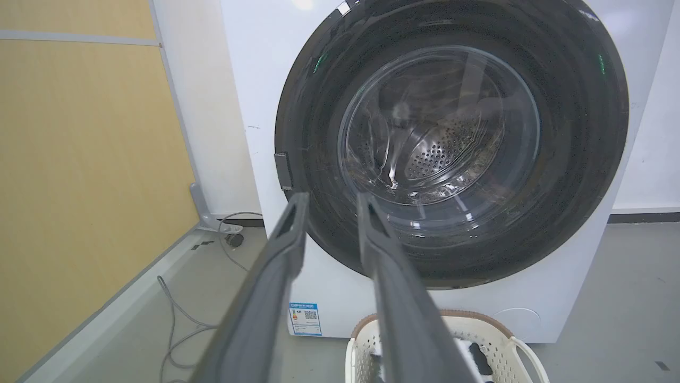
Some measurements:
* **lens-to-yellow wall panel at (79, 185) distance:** 66 centimeters.
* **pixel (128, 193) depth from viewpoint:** 80 centimeters.
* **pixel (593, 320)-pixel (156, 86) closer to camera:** Pixel (593, 320).
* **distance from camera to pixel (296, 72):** 36 centimeters.
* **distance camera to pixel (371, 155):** 47 centimeters.
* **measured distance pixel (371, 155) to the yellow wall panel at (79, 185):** 76 centimeters.
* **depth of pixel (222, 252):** 105 centimeters.
